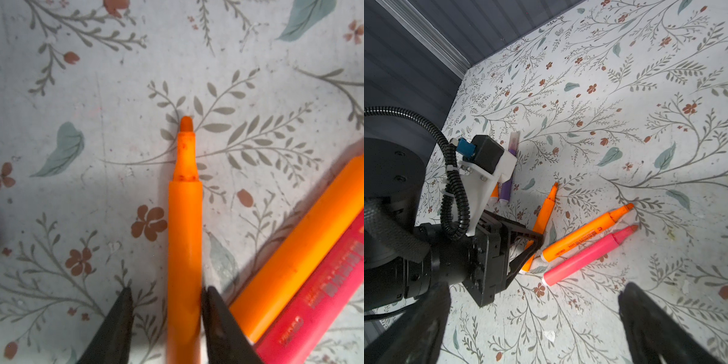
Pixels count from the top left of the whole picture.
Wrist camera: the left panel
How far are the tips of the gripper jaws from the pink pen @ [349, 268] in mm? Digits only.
85
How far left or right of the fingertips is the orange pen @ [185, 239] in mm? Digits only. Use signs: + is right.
8
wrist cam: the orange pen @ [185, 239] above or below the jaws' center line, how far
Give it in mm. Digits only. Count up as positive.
28
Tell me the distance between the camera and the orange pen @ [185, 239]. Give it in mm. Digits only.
86
